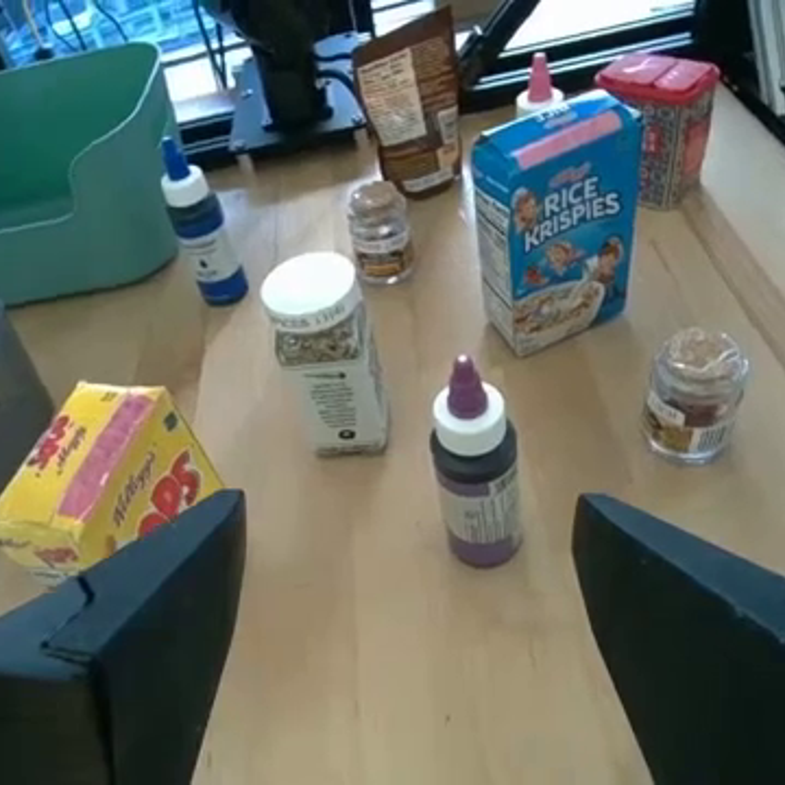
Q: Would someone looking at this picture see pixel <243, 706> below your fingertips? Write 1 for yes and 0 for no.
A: 1
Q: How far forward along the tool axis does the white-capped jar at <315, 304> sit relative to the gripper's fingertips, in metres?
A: approx. 0.218m
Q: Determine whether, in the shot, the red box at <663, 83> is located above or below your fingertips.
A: above
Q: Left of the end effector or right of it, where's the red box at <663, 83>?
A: right
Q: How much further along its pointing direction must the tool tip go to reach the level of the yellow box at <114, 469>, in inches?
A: approx. 5.4in
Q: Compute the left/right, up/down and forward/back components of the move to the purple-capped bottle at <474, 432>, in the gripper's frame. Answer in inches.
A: right by 1.5in, down by 1.9in, forward by 5.9in
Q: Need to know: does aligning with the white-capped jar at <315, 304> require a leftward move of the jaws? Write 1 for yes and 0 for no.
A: 1
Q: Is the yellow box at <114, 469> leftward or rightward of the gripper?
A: left
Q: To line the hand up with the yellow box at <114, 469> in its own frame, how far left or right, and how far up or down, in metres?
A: left by 0.094m, down by 0.056m
